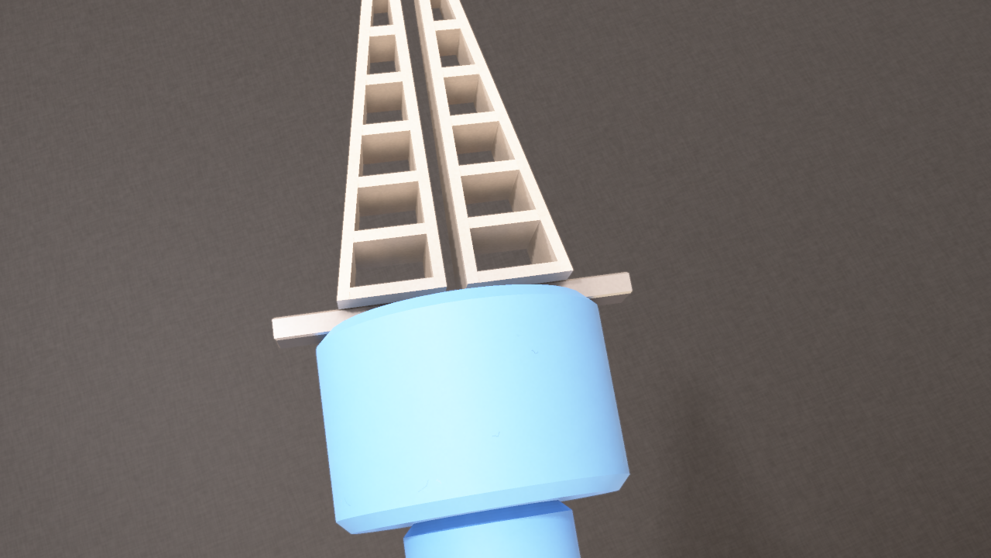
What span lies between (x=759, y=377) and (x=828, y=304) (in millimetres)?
130

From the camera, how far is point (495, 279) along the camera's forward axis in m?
0.255

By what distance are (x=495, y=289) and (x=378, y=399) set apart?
0.122ft

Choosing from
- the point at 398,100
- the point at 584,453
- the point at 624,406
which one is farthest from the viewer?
the point at 624,406

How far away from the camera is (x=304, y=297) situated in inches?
46.79

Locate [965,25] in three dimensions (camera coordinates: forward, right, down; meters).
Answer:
(1.338, 0.633, -0.341)

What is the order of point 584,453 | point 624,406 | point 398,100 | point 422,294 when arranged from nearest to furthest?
point 584,453
point 422,294
point 398,100
point 624,406

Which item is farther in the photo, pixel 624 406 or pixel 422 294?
pixel 624 406

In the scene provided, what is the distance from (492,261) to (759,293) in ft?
1.058

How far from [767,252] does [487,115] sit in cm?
99.2

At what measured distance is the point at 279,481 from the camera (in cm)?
109.9

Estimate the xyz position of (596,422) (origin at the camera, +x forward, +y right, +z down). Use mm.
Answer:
(235, 24, 34)

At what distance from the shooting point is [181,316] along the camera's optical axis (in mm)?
1180

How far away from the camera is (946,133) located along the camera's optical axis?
1.270 m

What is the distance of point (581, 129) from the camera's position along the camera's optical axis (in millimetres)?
1279

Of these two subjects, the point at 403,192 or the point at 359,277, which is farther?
the point at 359,277

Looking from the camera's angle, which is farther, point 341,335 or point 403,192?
point 403,192

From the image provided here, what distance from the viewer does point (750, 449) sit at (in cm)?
110.8

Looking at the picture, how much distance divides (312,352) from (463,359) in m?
0.960

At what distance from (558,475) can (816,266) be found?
1045 millimetres

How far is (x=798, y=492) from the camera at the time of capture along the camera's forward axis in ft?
3.569

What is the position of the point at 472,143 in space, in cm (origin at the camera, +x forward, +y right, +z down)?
(28.4, -0.7, -3.9)

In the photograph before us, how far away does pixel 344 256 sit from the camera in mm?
253
